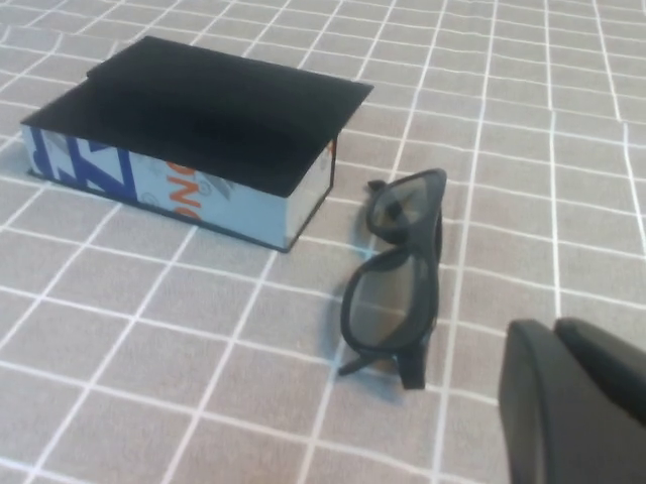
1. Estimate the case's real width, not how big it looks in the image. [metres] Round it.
0.17 metres
